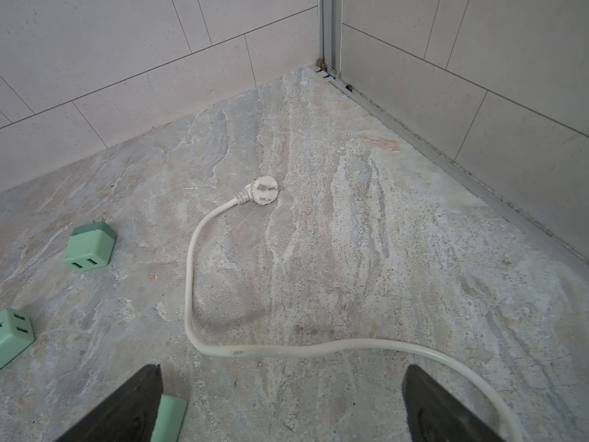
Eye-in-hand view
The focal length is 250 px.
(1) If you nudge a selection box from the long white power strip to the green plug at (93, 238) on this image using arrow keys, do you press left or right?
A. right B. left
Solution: B
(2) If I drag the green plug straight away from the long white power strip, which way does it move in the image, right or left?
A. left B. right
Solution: A
